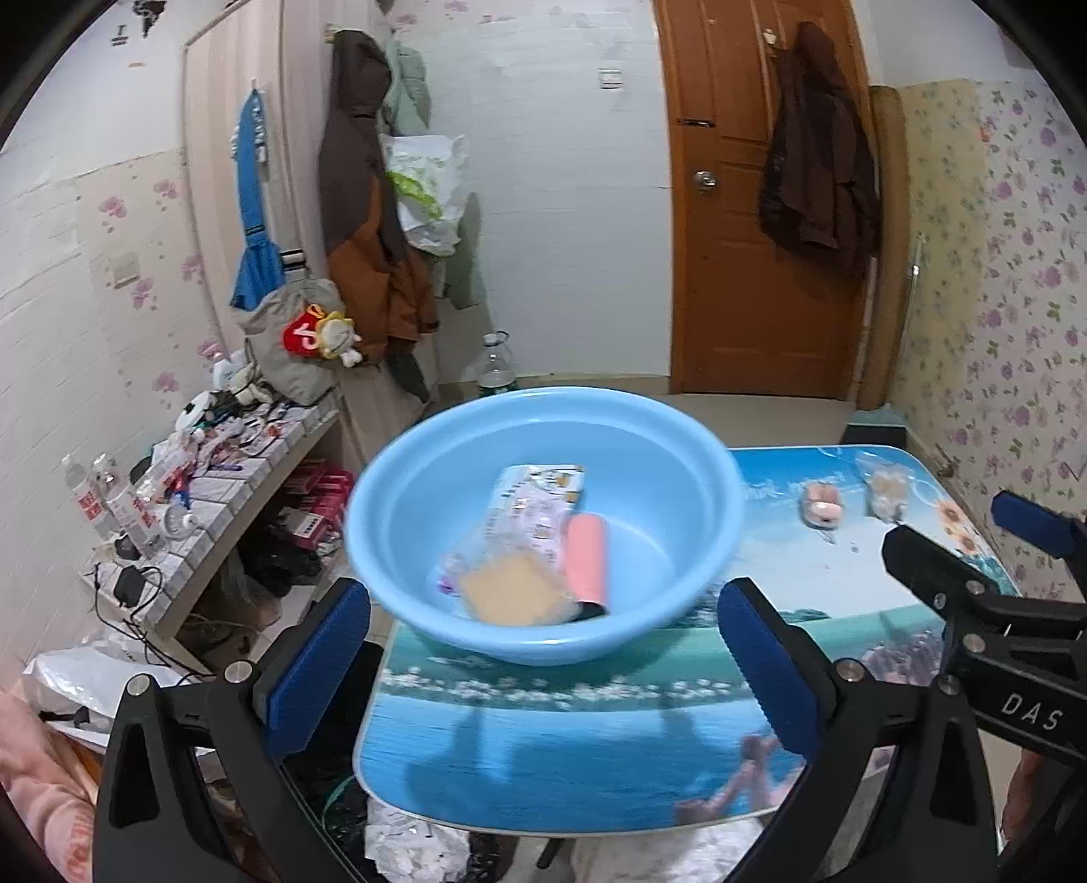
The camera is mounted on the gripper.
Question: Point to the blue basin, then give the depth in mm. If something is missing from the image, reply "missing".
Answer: 476,476, 368 mm

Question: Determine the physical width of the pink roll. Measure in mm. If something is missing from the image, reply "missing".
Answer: Roughly 34 mm.

